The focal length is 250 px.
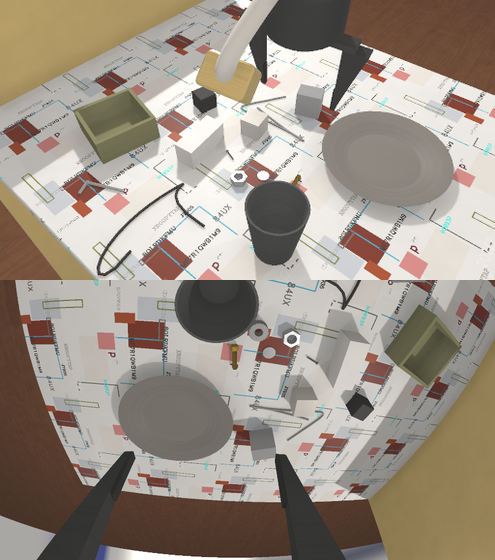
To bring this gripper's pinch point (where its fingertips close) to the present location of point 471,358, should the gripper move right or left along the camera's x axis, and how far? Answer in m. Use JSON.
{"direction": "right", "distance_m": 0.572}

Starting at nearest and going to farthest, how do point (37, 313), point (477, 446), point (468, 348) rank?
1. point (37, 313)
2. point (468, 348)
3. point (477, 446)

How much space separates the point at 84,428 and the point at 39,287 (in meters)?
0.33

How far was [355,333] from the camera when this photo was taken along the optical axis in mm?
379

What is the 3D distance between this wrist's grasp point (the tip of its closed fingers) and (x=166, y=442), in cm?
43.5

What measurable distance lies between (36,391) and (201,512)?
207.7cm

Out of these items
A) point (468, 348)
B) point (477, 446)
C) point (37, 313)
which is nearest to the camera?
point (37, 313)

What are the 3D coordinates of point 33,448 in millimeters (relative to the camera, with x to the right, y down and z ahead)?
(-2067, 280, 1768)

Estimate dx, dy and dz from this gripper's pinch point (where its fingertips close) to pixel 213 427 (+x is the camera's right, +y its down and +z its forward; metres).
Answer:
(-0.047, -0.005, 0.380)

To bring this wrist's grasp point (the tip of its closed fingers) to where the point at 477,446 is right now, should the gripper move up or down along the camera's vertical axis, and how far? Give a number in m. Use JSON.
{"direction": "down", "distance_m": 0.047}

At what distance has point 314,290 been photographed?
0.33 meters

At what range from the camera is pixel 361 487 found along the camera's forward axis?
77.0cm

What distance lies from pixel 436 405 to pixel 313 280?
0.48 metres

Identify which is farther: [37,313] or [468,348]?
[468,348]

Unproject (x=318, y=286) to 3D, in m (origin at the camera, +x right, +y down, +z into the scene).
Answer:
(0.106, -0.201, 0.327)

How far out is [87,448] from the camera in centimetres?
53.4

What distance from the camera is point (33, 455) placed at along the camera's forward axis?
1.83 m

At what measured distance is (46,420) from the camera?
1.54 m

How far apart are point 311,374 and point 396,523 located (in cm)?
62.7

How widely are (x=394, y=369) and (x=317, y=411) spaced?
18.7cm

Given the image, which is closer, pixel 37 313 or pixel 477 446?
pixel 37 313

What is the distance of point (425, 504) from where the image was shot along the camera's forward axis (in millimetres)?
580

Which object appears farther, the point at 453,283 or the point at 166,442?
the point at 166,442

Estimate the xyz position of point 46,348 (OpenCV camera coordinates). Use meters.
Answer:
(-0.377, -0.133, 0.343)

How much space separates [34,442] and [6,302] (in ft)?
4.42

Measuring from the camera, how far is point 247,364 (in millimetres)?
417

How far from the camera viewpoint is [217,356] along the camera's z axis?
40.2cm
